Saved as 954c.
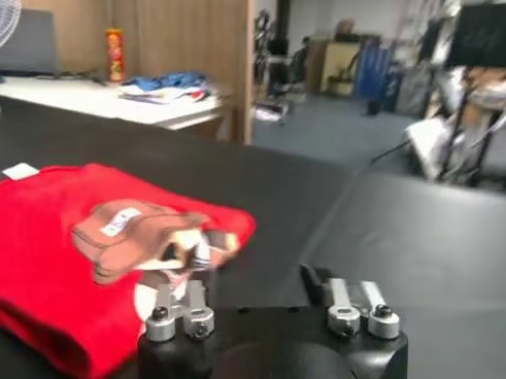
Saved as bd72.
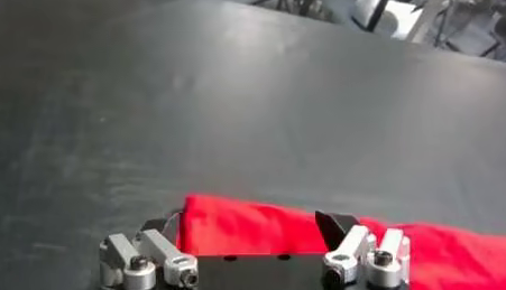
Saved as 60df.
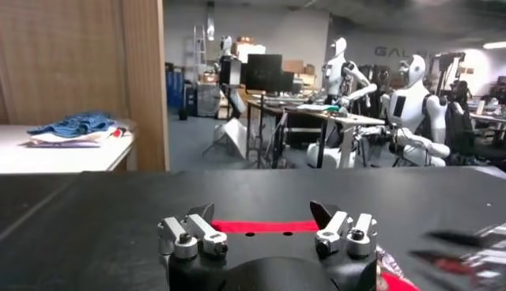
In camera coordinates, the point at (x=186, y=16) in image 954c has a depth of 145cm.
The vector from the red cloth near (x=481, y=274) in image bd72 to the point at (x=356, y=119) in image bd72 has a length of 18cm.
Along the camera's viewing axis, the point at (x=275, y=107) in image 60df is 253cm out.
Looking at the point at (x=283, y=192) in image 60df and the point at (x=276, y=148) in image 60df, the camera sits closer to the point at (x=283, y=192) in image 60df.
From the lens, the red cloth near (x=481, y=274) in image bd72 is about 27cm away.
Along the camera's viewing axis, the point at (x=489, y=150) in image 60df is 261cm out.
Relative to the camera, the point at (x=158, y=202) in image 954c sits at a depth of 32cm.
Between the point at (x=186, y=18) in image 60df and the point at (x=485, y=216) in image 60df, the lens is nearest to the point at (x=485, y=216) in image 60df.
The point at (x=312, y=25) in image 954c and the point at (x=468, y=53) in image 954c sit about 413cm from each other.
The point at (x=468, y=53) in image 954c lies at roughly 184cm from the camera.
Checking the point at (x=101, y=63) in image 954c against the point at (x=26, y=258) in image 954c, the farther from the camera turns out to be the point at (x=101, y=63) in image 954c.
